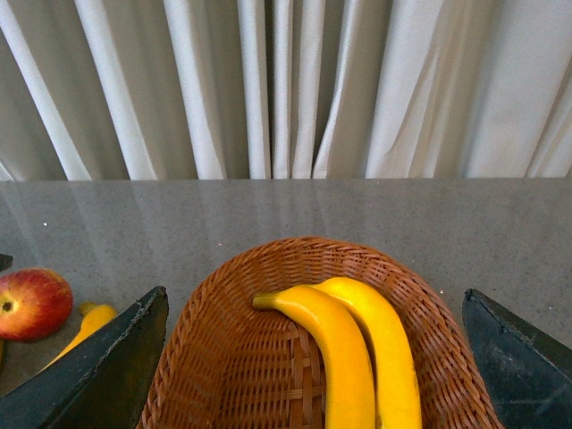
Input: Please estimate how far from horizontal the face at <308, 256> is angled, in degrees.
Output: 68
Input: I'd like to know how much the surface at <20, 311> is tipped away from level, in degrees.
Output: 63
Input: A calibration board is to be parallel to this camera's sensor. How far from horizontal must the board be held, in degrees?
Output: 57
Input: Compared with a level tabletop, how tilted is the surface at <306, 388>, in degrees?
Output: 3
